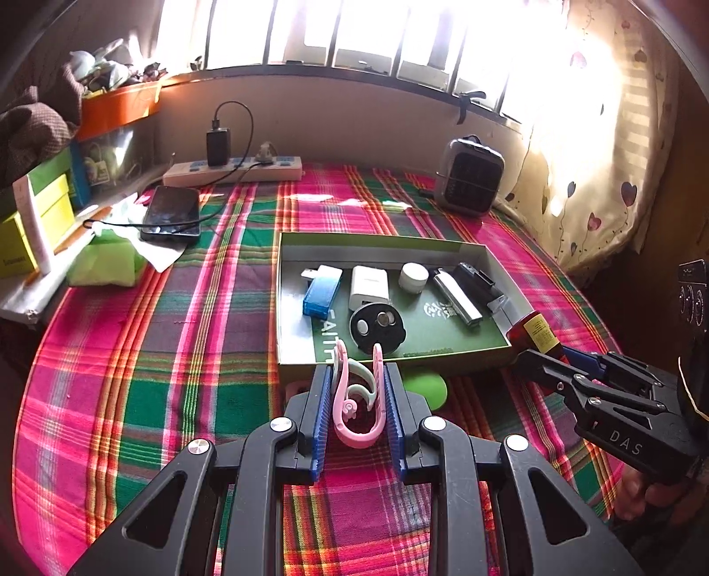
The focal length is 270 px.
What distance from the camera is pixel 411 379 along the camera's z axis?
16.6 centimetres

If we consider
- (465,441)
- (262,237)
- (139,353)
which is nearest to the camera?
(465,441)

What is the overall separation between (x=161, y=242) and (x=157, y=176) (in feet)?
1.08

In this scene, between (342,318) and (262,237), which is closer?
(342,318)

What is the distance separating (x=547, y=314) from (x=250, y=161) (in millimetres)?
532

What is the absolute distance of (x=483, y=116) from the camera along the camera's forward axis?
0.49 meters

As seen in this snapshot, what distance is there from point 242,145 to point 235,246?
378 millimetres

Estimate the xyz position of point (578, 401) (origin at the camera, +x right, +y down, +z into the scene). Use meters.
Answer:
(0.121, 0.054, 0.102)

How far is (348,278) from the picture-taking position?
26.7cm

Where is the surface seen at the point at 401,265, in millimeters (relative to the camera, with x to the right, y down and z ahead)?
(53, -39, 293)

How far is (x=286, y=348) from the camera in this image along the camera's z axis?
0.20 m

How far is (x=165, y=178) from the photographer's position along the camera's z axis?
356 mm

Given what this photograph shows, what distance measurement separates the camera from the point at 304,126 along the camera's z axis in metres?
0.49

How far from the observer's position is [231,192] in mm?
374

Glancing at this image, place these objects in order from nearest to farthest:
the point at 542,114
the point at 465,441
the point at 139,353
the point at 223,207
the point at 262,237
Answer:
the point at 465,441 < the point at 139,353 < the point at 262,237 < the point at 223,207 < the point at 542,114

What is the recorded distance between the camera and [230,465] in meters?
0.06

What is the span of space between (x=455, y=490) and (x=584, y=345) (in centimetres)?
35.6

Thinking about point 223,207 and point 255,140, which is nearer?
point 223,207

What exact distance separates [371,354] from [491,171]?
0.40m

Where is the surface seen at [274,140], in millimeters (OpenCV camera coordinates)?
(-171, -350, 502)

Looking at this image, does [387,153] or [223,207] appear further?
[387,153]

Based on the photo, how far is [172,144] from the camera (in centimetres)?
45.0

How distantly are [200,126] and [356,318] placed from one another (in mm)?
577
